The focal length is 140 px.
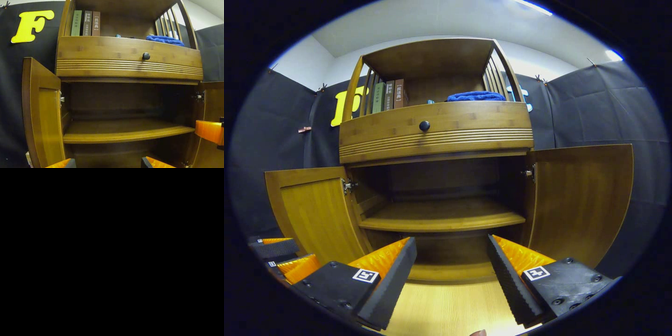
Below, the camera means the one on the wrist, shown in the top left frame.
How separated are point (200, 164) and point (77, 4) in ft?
3.80

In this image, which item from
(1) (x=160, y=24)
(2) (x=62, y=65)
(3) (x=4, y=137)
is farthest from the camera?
(1) (x=160, y=24)

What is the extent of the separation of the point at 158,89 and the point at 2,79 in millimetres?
1027

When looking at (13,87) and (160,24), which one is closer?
(13,87)

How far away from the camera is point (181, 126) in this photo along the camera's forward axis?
541mm

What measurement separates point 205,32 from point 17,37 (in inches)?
66.78

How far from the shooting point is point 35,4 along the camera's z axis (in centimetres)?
77.8

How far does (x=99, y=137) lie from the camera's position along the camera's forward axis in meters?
0.45

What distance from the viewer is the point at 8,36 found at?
693 mm

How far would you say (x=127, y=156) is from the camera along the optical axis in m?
0.75

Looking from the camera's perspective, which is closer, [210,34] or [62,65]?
[62,65]

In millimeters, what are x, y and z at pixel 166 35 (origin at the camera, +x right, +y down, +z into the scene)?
(350, -365, 781)

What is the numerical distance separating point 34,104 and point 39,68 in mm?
54

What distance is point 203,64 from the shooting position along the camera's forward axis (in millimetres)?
1136

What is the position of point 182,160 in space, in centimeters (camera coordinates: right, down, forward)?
(36.8, 42.5, 51.9)

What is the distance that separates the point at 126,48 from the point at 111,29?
494 mm

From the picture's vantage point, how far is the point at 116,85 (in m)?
0.80

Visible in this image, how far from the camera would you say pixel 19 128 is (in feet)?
2.24

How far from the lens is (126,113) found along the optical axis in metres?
0.80

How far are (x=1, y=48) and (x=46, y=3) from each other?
0.52 meters

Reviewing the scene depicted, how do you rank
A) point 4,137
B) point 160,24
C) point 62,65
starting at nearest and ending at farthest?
1. point 62,65
2. point 4,137
3. point 160,24

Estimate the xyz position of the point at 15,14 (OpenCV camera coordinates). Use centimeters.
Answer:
(-71.6, -62.6, 71.7)

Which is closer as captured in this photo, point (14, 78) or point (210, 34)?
point (14, 78)
